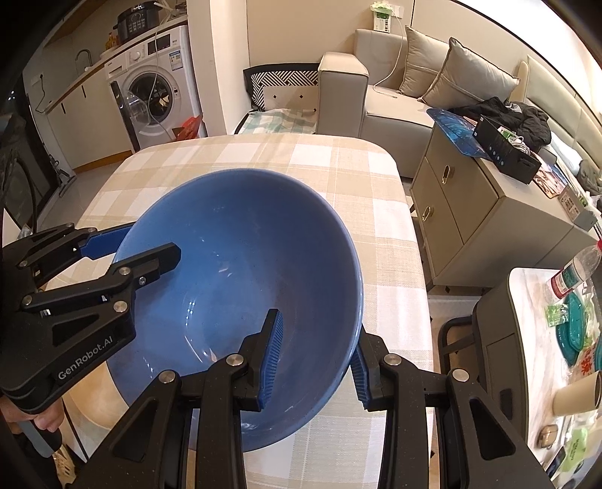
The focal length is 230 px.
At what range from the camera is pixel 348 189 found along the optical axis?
1.174 ft

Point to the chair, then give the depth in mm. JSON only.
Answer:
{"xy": [444, 335], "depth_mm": 645}

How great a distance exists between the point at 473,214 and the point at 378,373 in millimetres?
533

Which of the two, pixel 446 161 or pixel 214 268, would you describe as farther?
pixel 446 161

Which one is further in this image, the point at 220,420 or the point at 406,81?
the point at 406,81

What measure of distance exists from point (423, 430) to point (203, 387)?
0.068 m

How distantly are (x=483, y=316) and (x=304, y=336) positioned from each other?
53.8 centimetres

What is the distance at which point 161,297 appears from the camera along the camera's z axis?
150 mm

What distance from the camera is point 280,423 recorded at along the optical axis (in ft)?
0.264

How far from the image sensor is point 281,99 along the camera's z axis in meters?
1.365

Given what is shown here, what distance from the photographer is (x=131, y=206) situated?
1.110 ft

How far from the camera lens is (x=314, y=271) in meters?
0.146

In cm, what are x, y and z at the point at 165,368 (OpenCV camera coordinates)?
(-10.4, 7.7, 12.5)

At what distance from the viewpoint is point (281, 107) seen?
142.3 centimetres

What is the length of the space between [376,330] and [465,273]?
1.655 ft

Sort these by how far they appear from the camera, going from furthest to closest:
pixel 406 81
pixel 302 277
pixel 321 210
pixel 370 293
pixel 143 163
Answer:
pixel 406 81
pixel 143 163
pixel 370 293
pixel 302 277
pixel 321 210

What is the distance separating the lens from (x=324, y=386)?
8.4 cm

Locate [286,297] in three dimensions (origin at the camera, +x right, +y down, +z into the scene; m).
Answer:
(-0.019, 0.028, 0.167)
